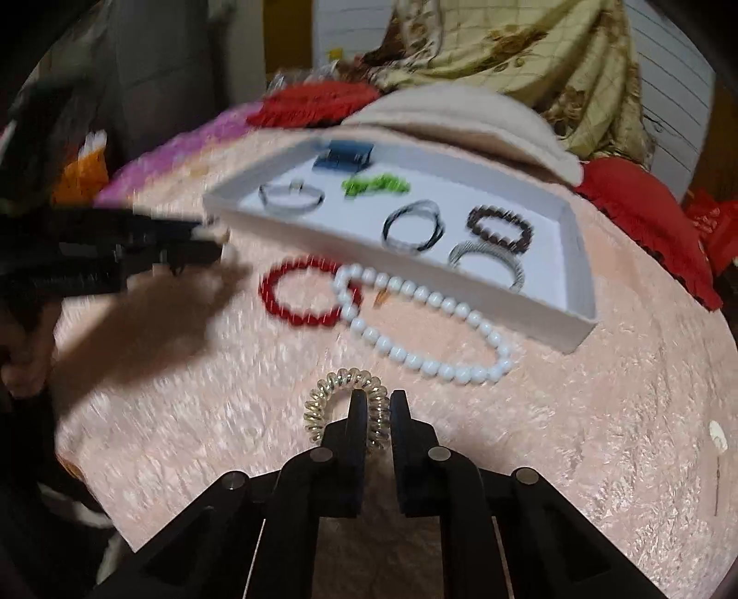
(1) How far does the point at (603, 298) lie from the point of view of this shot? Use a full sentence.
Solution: The point at (603, 298) has a depth from the camera of 19.3 centimeters.
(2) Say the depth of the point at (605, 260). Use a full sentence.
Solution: Along the camera's viewing axis, the point at (605, 260) is 23.1 centimeters out.
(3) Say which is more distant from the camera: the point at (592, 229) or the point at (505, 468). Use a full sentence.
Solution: Depth comparison of the point at (592, 229) and the point at (505, 468): the farther is the point at (592, 229).
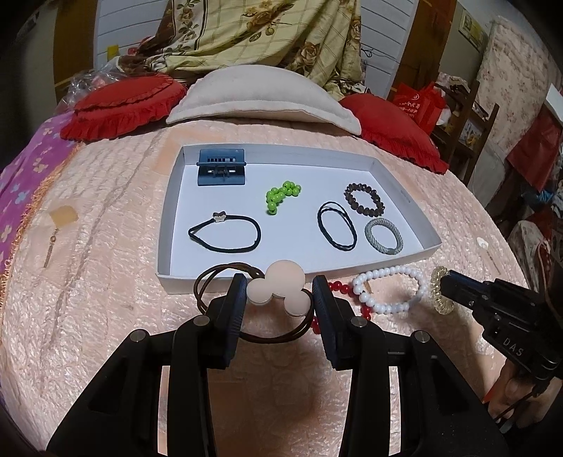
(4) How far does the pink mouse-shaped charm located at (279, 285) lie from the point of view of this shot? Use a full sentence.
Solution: The pink mouse-shaped charm located at (279, 285) has a depth from the camera of 12.6 centimeters.
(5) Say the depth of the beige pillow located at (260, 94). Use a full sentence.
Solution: Along the camera's viewing axis, the beige pillow located at (260, 94) is 37.5 centimeters out.
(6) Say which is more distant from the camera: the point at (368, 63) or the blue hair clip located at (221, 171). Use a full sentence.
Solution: Depth comparison of the point at (368, 63) and the blue hair clip located at (221, 171): the farther is the point at (368, 63).
